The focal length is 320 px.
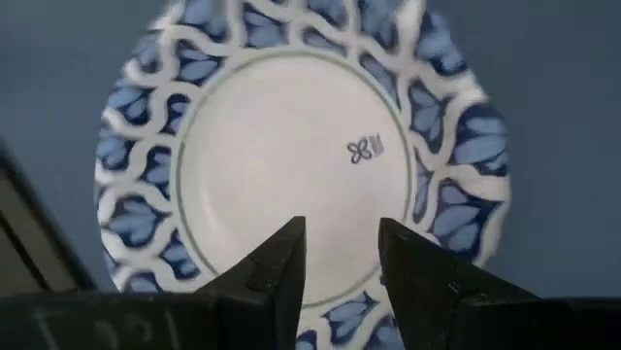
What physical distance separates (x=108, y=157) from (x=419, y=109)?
15.9 centimetres

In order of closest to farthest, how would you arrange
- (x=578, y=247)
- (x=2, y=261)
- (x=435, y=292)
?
(x=435, y=292), (x=578, y=247), (x=2, y=261)

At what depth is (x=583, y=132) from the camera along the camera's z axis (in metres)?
0.122

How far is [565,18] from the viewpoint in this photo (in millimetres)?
124

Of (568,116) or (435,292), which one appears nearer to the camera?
(435,292)

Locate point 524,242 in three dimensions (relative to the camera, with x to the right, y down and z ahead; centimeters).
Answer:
(8.8, 2.8, 13.0)

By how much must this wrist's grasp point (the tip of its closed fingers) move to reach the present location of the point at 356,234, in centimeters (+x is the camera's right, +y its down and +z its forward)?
(1.1, 1.0, 4.4)

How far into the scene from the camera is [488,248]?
0.132m

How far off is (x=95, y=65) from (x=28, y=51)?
0.087 m

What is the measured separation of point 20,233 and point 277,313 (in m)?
0.312

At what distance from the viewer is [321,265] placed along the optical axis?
0.158m

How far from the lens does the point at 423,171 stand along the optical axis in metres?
0.142

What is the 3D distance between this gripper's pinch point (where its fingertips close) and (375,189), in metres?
0.048

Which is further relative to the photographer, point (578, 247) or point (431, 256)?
point (578, 247)

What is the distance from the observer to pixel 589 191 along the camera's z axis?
0.396 feet

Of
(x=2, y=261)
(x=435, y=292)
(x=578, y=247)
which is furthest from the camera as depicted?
(x=2, y=261)

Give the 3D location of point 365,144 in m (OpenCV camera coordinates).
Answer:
(0.026, -0.015, 0.152)

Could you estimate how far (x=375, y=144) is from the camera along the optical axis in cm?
15.1

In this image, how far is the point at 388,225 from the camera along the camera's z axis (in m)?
0.096

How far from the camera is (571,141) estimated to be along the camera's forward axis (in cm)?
12.3

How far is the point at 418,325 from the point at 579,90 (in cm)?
11.6

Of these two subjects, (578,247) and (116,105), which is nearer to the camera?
(578,247)

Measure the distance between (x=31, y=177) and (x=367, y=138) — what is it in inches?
11.80

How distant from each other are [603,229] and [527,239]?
2.5cm

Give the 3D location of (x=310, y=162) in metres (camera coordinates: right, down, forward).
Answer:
(-0.001, -0.007, 0.161)

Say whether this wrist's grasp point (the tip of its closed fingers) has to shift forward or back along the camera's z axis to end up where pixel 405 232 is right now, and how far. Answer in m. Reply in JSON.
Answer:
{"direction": "back", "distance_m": 0.021}

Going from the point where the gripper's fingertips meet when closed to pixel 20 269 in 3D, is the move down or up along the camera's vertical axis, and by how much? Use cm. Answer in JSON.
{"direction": "down", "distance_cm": 5.8}
